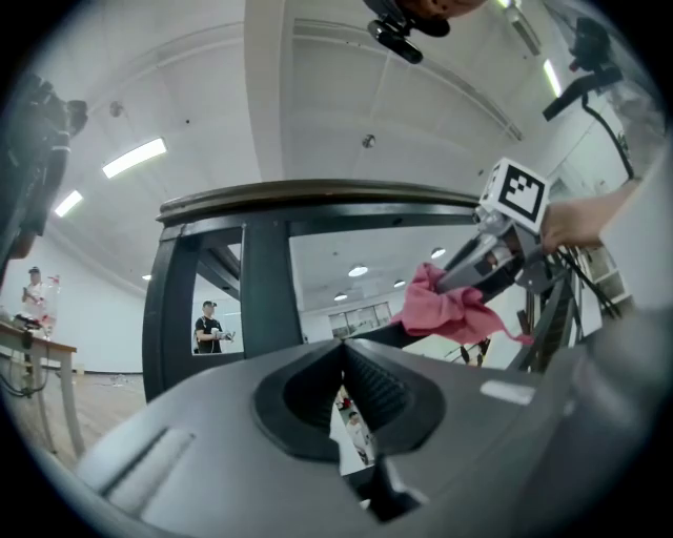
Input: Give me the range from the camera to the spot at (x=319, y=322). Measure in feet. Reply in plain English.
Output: Looking through the camera, the spot at (x=319, y=322) is about 22.0 ft away.
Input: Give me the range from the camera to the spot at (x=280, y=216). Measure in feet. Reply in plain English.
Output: Looking through the camera, the spot at (x=280, y=216) is about 0.7 ft away.
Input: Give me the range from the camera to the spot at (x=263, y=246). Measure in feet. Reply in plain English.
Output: Looking through the camera, the spot at (x=263, y=246) is about 0.6 ft away.
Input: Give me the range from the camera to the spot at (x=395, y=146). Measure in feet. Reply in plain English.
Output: Looking through the camera, the spot at (x=395, y=146) is about 6.7 ft away.
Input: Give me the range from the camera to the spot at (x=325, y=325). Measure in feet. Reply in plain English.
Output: Looking through the camera, the spot at (x=325, y=325) is about 21.9 ft away.
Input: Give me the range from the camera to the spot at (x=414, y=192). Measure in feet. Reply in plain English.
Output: Looking through the camera, the spot at (x=414, y=192) is about 0.9 ft away.
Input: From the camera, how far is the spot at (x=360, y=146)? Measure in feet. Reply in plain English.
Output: The spot at (x=360, y=146) sits 6.5 ft from the camera.
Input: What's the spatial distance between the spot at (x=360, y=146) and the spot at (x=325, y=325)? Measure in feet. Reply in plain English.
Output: The spot at (x=360, y=146) and the spot at (x=325, y=325) are 21.5 ft apart.
